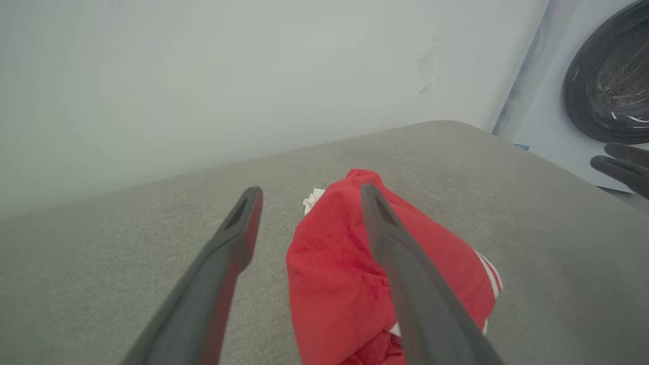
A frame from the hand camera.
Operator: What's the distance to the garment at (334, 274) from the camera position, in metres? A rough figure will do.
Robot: 0.21 m
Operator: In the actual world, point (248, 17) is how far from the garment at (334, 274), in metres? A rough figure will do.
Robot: 0.50 m
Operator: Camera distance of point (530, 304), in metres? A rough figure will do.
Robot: 0.25 m
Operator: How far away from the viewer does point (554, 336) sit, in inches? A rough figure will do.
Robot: 9 in
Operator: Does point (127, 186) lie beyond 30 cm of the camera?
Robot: yes
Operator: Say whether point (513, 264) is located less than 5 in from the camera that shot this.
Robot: no
